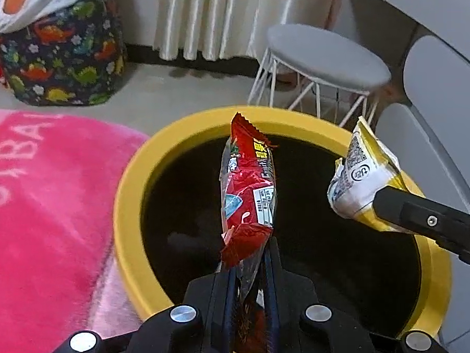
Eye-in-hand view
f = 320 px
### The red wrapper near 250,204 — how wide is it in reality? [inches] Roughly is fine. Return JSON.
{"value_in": 1}

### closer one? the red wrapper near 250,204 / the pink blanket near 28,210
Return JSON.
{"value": "red wrapper"}

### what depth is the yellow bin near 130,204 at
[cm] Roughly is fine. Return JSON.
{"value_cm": 21}

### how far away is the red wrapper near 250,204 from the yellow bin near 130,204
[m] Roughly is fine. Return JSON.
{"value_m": 0.11}

